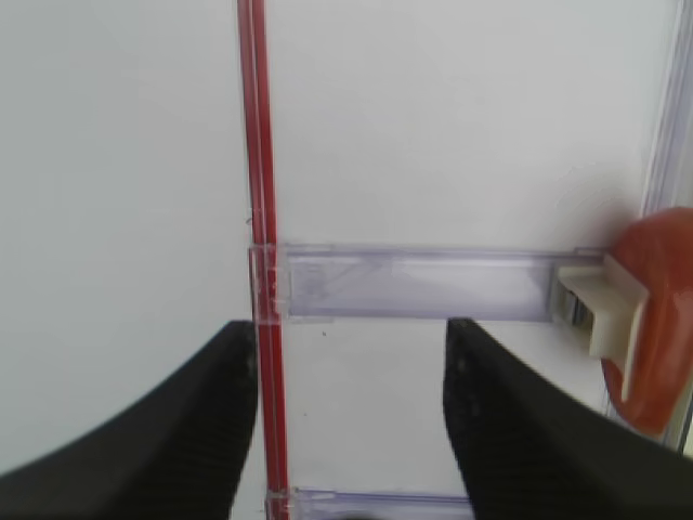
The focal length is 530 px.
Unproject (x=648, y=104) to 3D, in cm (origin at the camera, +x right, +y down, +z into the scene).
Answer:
(11.6, -5.0, 20.7)

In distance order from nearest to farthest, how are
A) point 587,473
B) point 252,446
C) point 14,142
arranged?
point 587,473 < point 14,142 < point 252,446

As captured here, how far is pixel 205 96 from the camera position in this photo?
8.59 inches

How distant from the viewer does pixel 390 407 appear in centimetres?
26.4

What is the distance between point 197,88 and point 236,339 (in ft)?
0.47

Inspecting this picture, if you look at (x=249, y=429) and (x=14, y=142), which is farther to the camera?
(x=14, y=142)

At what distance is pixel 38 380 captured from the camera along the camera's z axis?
0.894 feet

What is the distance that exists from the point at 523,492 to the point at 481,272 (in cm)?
16.7

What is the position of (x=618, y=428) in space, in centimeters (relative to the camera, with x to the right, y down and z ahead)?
(3.7, 2.7, 7.4)

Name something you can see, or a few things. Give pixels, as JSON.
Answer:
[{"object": "clear rack", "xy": [418, 284]}]

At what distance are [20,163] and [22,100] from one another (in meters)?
0.03

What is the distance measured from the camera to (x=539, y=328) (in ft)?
0.80

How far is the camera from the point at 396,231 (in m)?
0.23

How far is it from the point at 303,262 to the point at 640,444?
0.595 feet

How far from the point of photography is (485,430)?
3.60 inches

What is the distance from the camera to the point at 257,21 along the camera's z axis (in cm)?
20.7

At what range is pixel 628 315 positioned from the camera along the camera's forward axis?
0.612 feet

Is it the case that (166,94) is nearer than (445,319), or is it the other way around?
(166,94)
